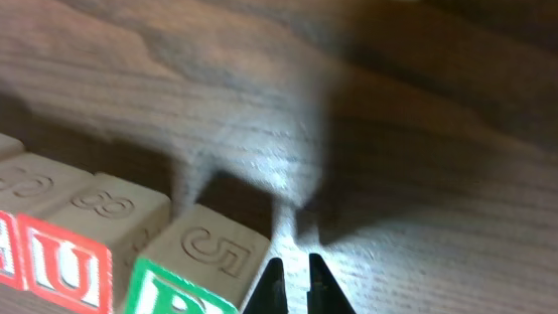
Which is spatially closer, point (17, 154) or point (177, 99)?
point (177, 99)

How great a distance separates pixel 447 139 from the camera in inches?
3.28

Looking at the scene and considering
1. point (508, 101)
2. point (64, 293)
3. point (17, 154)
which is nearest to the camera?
point (508, 101)

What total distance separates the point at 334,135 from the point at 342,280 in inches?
1.95

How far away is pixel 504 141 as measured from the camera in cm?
8.0

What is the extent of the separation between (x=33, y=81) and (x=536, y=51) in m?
0.146

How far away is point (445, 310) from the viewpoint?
100 millimetres

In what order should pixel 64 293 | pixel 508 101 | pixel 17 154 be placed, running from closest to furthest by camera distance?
pixel 508 101 → pixel 64 293 → pixel 17 154

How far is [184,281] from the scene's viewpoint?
8.3 cm

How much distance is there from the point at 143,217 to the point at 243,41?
0.198 ft

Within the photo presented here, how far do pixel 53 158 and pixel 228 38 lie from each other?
83 millimetres

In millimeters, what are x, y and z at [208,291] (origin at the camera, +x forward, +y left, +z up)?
(83, 18, -34)

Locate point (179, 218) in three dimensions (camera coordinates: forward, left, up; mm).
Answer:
(102, 31, -19)

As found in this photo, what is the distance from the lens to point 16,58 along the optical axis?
4.34 inches

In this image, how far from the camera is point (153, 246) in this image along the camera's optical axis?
9.0 centimetres

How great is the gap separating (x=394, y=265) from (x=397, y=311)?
0.018 metres

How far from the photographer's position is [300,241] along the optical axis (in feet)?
0.346

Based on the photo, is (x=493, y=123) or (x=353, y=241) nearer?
(x=493, y=123)

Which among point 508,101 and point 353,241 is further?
point 353,241

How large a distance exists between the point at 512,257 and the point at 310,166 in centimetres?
6.2

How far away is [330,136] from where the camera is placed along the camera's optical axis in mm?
91

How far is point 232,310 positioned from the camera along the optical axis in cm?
8.2

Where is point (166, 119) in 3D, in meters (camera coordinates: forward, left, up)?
(0.103, 0.035, 0.012)
